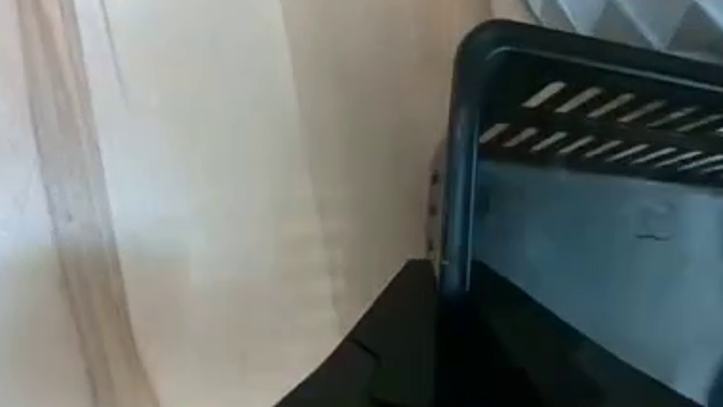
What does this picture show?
A dark plastic basket with slotted sides sits on a pale wooden surface, with the dark gripper reaching in from the bottom edge.
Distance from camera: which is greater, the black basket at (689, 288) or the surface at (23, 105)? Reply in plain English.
Looking at the black basket at (689, 288) and the surface at (23, 105), the one further back is the black basket at (689, 288).
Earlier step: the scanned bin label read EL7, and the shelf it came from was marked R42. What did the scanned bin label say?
EL7
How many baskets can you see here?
One
